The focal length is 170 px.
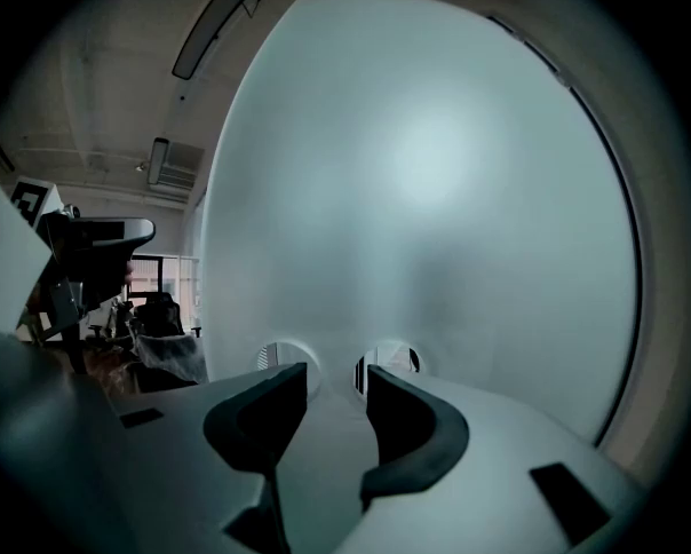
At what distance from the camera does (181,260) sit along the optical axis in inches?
102.43

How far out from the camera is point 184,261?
248.1 cm

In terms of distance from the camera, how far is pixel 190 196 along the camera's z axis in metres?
2.614

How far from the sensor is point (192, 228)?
7.751ft

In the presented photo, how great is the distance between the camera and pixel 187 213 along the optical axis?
2641 mm

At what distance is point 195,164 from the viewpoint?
2.381 metres
